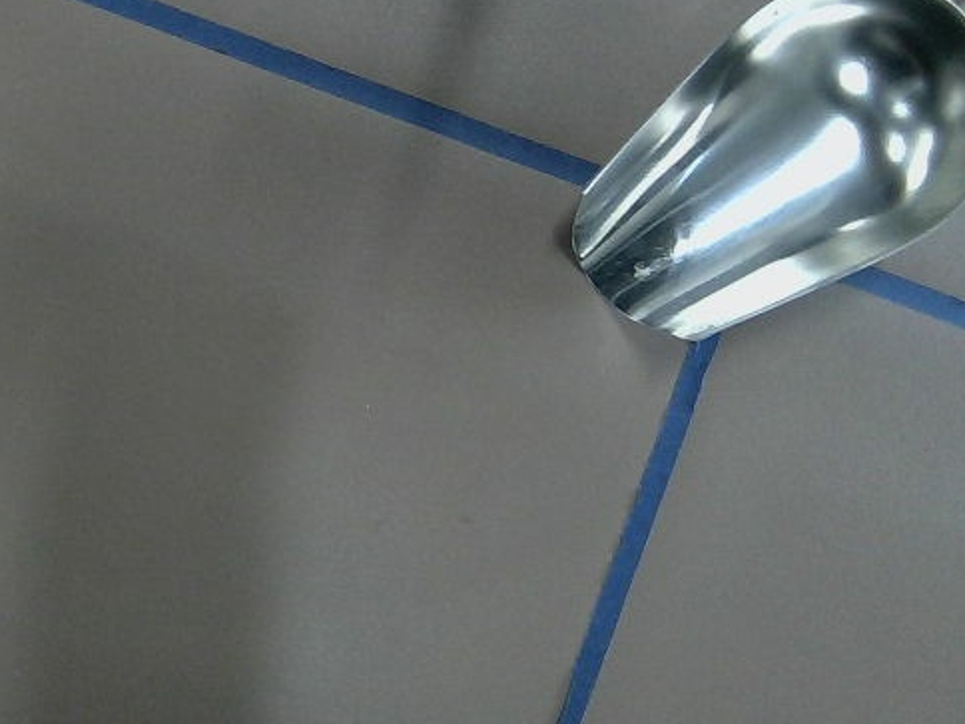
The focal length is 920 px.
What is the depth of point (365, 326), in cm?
34.6
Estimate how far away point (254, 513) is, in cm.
34.5
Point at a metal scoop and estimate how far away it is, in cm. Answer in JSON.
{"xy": [838, 126], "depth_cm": 32.7}
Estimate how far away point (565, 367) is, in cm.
34.8
